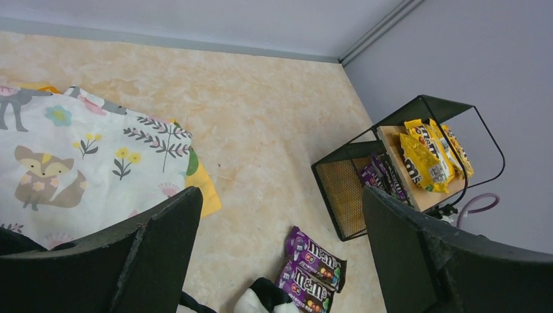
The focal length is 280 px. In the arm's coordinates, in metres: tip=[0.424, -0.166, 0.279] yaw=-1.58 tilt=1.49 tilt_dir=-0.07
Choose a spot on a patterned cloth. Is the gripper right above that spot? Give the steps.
Patterned cloth: at (94, 158)
Where the gripper would land: (152, 275)
Gap right in the picture ≈ -0.098 m
Gap up in the picture ≈ 0.108 m
Picture right, in the arm's axes = (cos(yaw), sin(yaw)) = (cos(-1.58), sin(-1.58)) = (-0.009, -1.000)
Picture up, in the arm's axes = (-sin(yaw), cos(yaw)) = (1.000, -0.009)
Move = gap right × picture right + gap up × picture up = -0.098 × (-0.009, -1.000) + 0.108 × (1.000, -0.009) = (0.109, 0.097) m
New position = tip + move = (0.424, -0.166) + (0.109, 0.097) = (0.533, -0.069) m
Length of the move = √(0.109² + 0.097²) = 0.146 m
Lined up (within 0.02 m)? 0.146 ≥ 0.02, so no
